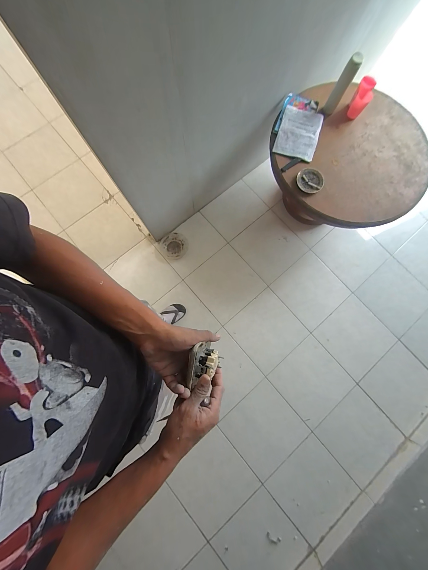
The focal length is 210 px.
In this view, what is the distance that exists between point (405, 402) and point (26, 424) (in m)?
1.812

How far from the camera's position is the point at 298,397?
127.0 centimetres

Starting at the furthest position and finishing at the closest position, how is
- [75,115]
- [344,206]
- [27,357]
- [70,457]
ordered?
[344,206] > [75,115] > [70,457] > [27,357]

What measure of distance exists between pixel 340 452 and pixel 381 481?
0.786 ft

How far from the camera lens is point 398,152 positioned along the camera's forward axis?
1043 millimetres

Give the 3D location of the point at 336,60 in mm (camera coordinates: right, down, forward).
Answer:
(675, -1237, 1135)

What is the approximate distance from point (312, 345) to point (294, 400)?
13.95 inches

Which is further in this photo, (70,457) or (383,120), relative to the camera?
(383,120)

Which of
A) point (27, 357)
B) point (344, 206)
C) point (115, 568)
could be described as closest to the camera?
point (27, 357)

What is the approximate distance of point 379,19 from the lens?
1.064 m

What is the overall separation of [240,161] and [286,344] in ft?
3.973

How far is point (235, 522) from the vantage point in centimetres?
114.9

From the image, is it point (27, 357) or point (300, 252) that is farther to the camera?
point (300, 252)

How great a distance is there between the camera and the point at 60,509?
21.2 cm

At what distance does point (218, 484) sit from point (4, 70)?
3.189 meters

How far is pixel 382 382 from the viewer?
127.2 centimetres

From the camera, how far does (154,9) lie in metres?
0.404

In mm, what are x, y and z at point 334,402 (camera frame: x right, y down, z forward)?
(737, 717, 1262)

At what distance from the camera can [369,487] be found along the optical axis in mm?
1143

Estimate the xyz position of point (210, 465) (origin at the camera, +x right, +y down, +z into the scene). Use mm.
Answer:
(-22, 1036, 1181)

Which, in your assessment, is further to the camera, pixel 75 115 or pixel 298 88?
pixel 298 88

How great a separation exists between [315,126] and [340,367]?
137.6 cm

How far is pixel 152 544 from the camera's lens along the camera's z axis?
3.759 feet
